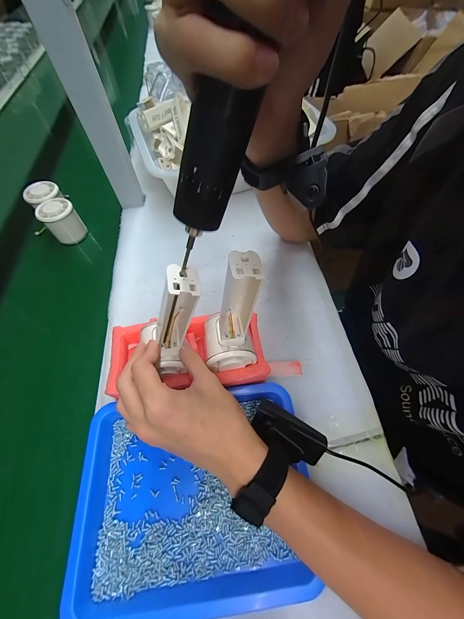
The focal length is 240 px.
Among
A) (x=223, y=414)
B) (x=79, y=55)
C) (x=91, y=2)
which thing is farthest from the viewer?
(x=91, y=2)

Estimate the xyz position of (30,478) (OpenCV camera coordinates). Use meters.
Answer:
(-0.257, 0.216, 0.310)

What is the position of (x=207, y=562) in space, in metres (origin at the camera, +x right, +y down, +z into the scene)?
(-0.023, 0.233, 0.219)

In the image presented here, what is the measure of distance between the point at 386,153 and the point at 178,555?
1.464 feet

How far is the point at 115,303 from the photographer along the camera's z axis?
36.6cm

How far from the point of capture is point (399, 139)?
242 millimetres

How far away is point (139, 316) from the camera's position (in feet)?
1.17

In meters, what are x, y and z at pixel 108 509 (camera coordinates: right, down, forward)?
(-0.123, 0.199, 0.240)

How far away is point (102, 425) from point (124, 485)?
0.07 meters

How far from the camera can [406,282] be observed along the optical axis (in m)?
0.25

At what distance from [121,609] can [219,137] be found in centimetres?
35.3

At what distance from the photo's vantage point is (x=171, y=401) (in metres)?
0.19

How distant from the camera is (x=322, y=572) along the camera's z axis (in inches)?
6.97

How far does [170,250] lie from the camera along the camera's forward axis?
0.43 metres

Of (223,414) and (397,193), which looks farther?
(397,193)

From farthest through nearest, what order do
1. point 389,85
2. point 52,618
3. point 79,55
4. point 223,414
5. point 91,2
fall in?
point 91,2 > point 389,85 > point 79,55 > point 52,618 > point 223,414

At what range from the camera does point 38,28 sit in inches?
11.22

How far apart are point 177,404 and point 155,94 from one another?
767 mm

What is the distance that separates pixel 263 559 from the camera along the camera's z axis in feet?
0.72

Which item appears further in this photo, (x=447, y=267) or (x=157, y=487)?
(x=157, y=487)

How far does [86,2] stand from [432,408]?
7.202 feet

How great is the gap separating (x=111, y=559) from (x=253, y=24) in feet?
1.25
